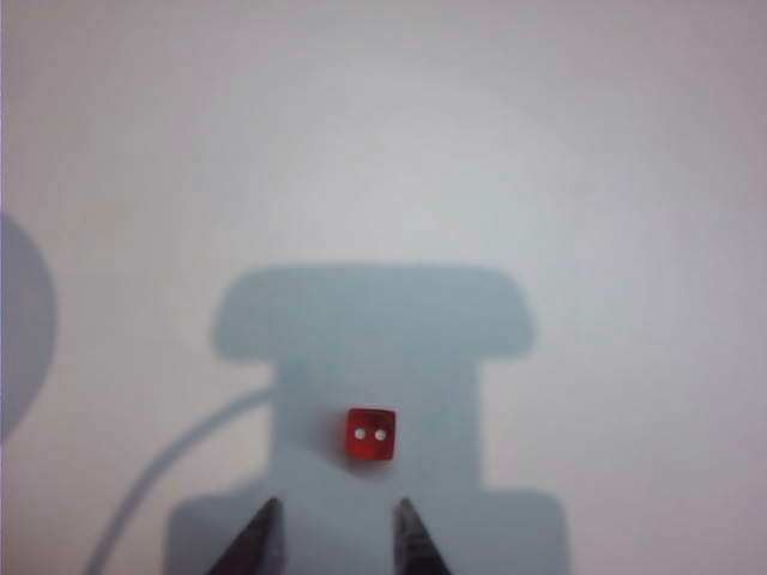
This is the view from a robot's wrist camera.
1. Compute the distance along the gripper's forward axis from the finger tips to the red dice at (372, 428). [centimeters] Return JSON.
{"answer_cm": 3.5}
